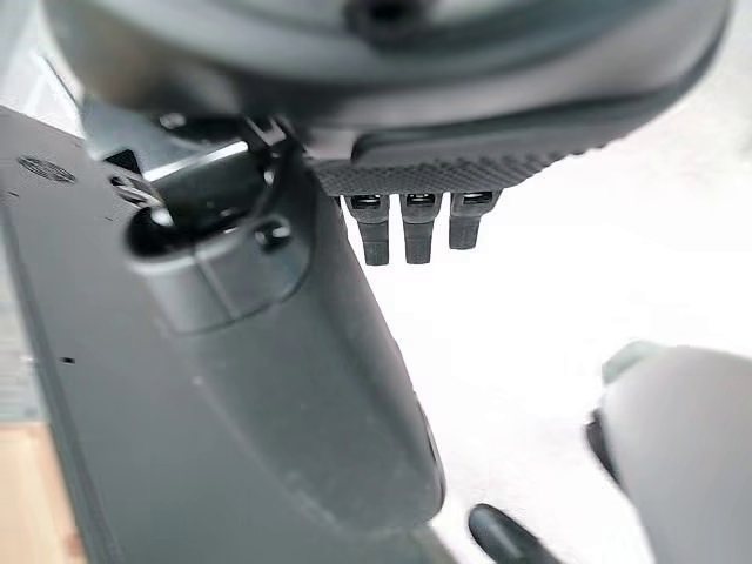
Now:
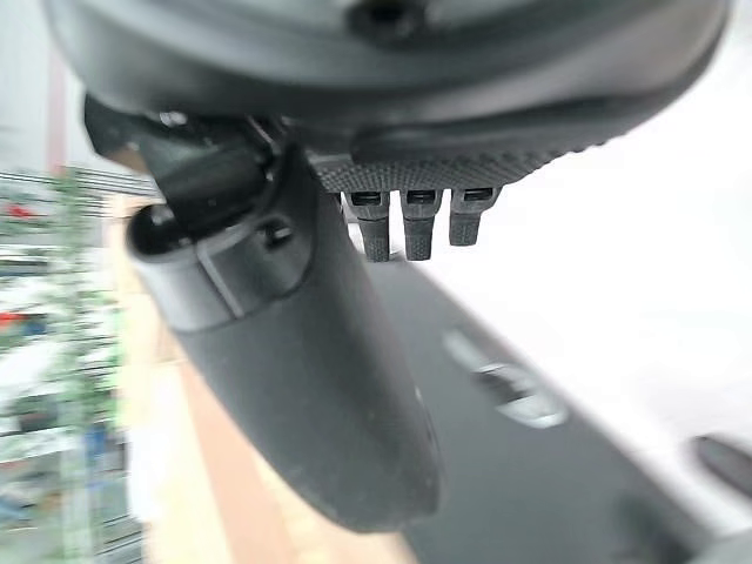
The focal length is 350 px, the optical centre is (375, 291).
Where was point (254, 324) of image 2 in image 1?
on the gripper
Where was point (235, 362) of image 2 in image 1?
on the gripper
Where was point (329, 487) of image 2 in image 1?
on the gripper
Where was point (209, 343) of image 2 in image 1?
on the gripper
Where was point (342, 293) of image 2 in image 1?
on the gripper
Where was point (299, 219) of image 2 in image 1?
on the gripper
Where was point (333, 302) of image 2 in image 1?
on the gripper
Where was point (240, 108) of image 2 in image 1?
on the gripper
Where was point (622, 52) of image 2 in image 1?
on the gripper
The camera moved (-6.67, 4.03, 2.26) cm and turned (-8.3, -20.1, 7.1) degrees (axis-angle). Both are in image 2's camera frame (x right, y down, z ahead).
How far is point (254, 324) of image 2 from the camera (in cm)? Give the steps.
Match in image 1: it moves with the camera, so can't triangulate
Estimated depth ≈ 6.1 cm
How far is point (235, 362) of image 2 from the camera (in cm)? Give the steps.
Match in image 1: it moves with the camera, so can't triangulate
Estimated depth ≈ 6.5 cm
